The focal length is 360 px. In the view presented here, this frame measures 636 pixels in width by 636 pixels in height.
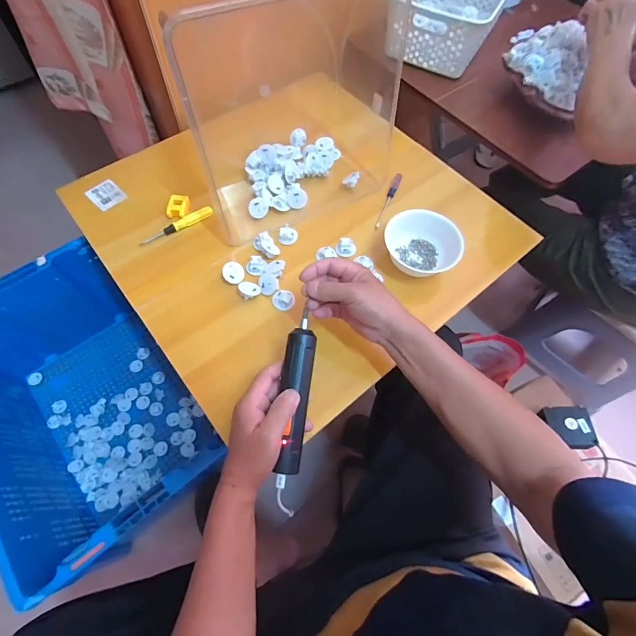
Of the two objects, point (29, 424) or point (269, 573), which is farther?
point (29, 424)

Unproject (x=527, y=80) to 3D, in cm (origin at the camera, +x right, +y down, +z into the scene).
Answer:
(37.7, -43.0, 66.0)

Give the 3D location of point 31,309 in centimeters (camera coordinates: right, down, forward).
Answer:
(-68.0, -2.0, 84.7)

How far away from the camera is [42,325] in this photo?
3.003 feet

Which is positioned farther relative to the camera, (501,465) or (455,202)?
(455,202)

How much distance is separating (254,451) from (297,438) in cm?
5.6

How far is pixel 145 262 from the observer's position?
55.2 centimetres

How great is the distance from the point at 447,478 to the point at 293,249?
0.405 meters

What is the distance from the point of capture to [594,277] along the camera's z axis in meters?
0.723

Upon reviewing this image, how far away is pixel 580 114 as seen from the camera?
21.58 inches

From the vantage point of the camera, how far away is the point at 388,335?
43.4cm

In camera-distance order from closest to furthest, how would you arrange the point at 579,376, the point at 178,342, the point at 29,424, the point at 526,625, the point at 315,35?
1. the point at 526,625
2. the point at 178,342
3. the point at 315,35
4. the point at 29,424
5. the point at 579,376

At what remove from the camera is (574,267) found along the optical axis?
75.0 centimetres

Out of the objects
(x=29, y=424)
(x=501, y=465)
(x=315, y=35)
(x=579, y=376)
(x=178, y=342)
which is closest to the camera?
(x=501, y=465)

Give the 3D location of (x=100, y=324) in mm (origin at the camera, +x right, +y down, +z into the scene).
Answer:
(-611, 18, 1010)

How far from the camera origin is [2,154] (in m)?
1.504

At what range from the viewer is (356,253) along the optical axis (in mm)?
587

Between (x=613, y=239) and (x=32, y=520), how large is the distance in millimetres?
1156

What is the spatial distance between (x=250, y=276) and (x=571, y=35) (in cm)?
75.9

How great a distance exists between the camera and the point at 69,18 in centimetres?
60.0

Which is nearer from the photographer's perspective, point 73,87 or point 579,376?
point 73,87

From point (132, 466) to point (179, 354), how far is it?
54.8 centimetres

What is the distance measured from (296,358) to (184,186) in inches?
16.03
